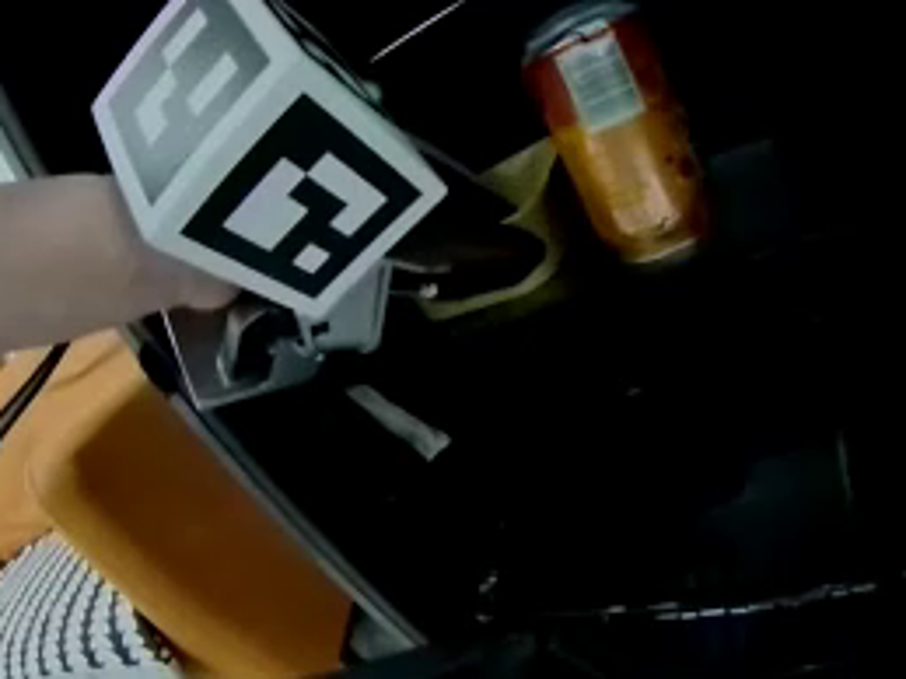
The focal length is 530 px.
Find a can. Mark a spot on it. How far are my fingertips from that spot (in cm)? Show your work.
Where the fingertips would meet: at (497, 622), depth ≈ 10.7 cm
Can: at (613, 134), depth ≈ 21.6 cm
Forward = object depth - fingertip depth = 21.6 - 10.7 = 10.9 cm
Right of the fingertips ≈ 4.3 cm
Down from the fingertips ≈ -15.7 cm
Total distance = √(forward² + right² + down²) = √(10.9² + 4.3² + (-15.7)²) = 19.6 cm
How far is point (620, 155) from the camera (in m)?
0.221
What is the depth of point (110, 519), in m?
0.394
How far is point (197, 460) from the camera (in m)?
0.499
